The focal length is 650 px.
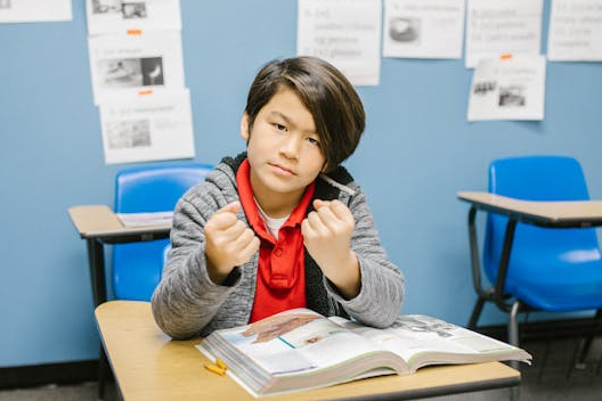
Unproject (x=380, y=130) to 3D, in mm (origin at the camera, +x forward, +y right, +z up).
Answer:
(2780, 337, 297)

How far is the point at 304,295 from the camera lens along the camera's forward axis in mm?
1151

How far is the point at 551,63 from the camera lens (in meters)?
2.93

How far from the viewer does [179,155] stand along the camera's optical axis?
2577 millimetres

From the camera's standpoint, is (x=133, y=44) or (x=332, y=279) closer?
(x=332, y=279)

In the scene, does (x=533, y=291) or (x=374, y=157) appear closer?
(x=533, y=291)

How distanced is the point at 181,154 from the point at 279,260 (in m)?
1.54

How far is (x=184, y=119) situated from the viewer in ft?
8.36

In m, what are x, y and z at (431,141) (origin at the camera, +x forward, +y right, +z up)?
(2.84, 0.57, 0.25)

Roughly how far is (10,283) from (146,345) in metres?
1.76

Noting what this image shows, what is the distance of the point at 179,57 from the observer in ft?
8.26

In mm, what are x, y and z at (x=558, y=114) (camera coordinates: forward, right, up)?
(2973, 1167, 389)

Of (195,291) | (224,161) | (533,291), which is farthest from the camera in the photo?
(533,291)

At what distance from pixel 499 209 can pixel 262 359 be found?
1.50m

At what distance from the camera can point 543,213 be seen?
1.97m

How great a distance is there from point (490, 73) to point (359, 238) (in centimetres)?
193

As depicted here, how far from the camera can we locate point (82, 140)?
2467mm

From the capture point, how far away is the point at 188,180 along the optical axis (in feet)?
7.37

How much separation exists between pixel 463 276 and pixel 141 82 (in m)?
1.63

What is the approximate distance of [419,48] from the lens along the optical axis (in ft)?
9.06

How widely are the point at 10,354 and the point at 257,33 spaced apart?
1588 mm

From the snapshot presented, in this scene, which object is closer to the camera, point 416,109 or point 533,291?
point 533,291

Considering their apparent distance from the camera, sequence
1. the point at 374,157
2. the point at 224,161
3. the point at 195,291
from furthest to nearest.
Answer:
1. the point at 374,157
2. the point at 224,161
3. the point at 195,291
